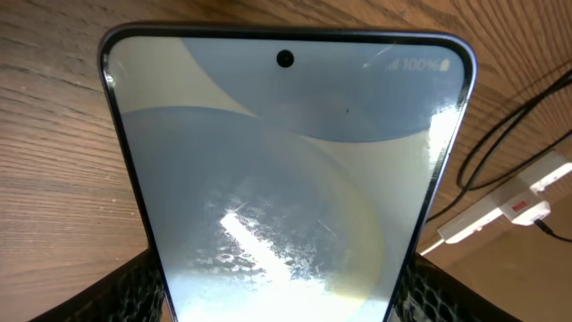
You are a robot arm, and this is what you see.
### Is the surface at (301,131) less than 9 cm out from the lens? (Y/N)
Y

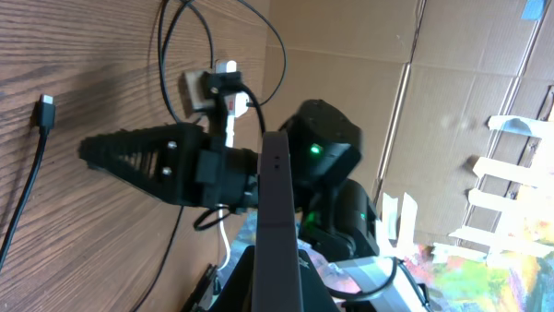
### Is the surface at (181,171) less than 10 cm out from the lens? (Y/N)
N

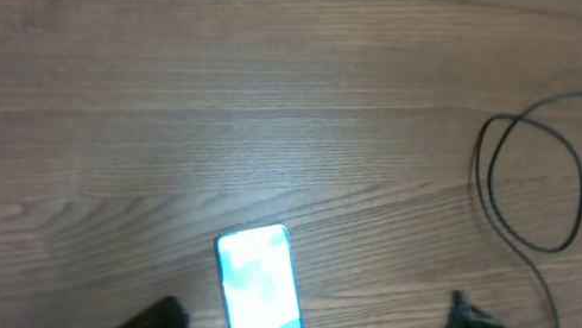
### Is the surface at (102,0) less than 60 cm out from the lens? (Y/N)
Y

